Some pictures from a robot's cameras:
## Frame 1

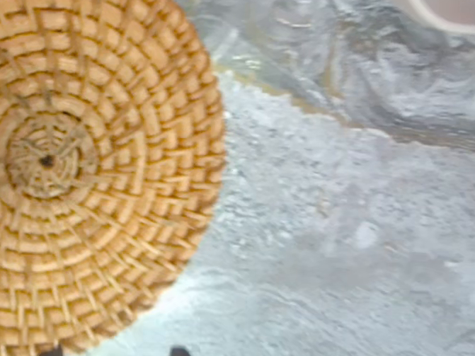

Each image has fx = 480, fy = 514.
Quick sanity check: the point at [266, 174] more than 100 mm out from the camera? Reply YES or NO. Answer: YES
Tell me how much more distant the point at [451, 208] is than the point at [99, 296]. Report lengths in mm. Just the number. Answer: 86
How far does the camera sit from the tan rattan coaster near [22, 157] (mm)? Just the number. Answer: 117
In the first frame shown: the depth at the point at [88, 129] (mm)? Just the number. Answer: 126
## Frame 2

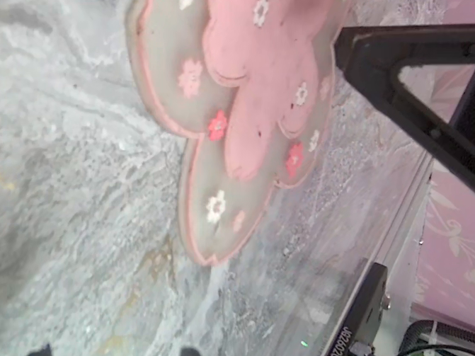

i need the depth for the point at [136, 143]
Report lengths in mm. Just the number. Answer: 122
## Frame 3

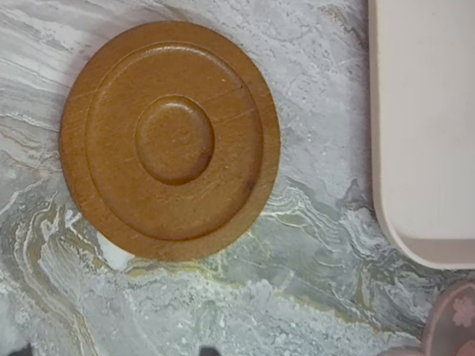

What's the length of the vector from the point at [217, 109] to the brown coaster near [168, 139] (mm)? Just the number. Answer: 29
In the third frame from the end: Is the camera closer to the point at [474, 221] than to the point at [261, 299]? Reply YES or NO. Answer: NO
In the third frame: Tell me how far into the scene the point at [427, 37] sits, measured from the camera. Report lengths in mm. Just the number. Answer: 298
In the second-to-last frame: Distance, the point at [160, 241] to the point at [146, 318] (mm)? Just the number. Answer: 23
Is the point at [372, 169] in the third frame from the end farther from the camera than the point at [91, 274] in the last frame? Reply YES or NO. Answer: NO
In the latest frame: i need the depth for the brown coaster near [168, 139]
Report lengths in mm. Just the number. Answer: 233
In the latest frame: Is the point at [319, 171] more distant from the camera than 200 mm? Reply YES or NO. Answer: YES
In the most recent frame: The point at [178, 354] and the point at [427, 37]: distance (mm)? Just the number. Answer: 212
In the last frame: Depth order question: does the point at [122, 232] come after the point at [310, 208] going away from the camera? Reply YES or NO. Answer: NO
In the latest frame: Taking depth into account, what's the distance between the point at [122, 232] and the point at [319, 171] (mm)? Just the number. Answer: 112
